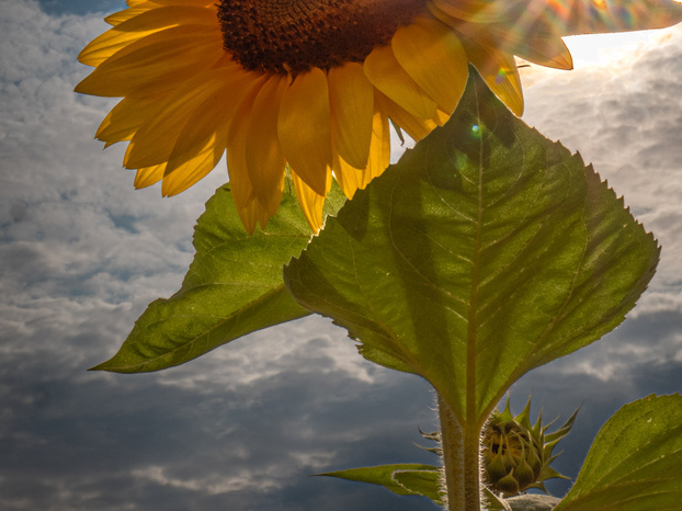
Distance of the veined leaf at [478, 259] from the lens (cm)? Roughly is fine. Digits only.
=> 38
